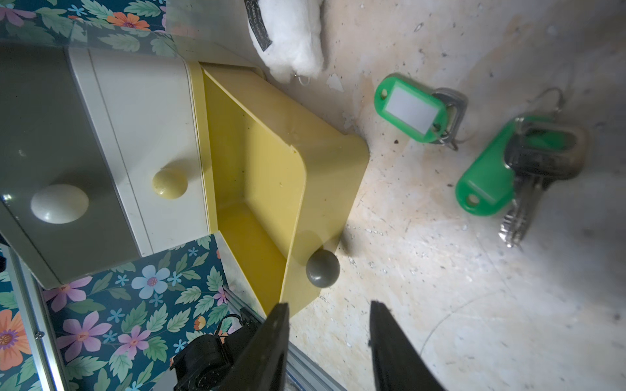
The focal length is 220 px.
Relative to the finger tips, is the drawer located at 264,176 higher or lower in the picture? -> higher
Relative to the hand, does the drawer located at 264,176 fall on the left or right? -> left
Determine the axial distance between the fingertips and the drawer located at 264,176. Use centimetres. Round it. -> 20
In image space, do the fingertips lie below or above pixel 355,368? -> above
